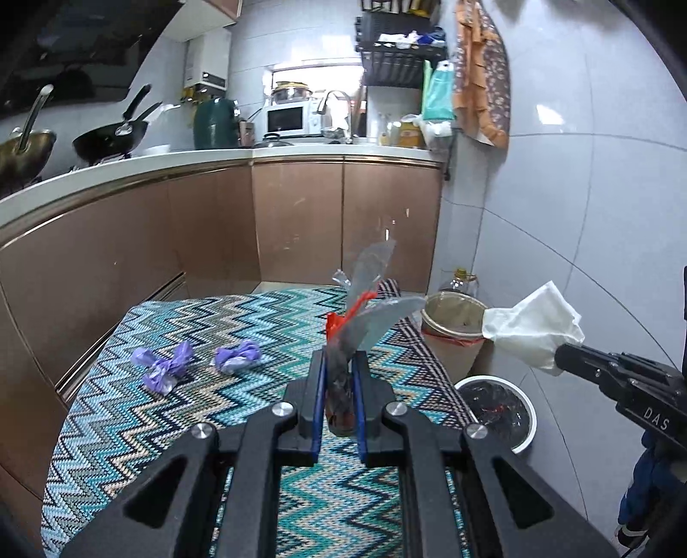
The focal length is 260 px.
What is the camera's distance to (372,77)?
1.184 metres

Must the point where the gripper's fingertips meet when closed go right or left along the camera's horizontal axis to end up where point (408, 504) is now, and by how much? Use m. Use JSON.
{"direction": "right", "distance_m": 0.017}

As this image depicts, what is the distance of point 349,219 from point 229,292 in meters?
0.645

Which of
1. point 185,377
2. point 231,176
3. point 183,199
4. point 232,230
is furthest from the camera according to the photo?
point 232,230

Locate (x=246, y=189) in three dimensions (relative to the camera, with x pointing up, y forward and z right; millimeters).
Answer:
(467, 1134, -443)

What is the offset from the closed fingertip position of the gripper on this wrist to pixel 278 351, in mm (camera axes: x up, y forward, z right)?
(-63, 260, -93)

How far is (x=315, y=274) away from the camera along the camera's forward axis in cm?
138.1

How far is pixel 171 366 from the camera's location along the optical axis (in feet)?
0.990

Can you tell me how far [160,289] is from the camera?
2.124 feet

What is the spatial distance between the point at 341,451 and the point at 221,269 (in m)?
0.932

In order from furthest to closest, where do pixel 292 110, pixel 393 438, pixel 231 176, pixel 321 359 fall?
pixel 292 110 → pixel 231 176 → pixel 321 359 → pixel 393 438

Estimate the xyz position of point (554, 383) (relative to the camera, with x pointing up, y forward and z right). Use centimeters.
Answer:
(-22.4, 43.3, 50.5)

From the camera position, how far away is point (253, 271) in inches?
52.08

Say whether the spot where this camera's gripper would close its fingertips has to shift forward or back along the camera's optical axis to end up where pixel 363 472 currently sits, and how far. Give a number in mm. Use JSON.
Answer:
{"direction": "forward", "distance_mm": 92}

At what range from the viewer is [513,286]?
69.9cm

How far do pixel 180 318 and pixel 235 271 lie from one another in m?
0.707

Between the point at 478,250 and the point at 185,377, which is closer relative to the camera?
the point at 185,377

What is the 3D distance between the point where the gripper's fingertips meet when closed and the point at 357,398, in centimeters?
4.5

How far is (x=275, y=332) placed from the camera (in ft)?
1.422

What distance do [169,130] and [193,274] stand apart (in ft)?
3.379

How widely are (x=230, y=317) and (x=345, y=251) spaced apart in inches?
35.37

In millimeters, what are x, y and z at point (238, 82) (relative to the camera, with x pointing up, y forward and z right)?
(1474, 1350, -720)

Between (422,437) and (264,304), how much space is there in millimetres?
470

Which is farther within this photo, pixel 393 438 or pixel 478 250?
pixel 478 250

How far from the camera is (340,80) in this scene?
1.408 metres

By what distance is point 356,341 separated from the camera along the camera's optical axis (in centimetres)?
11.8
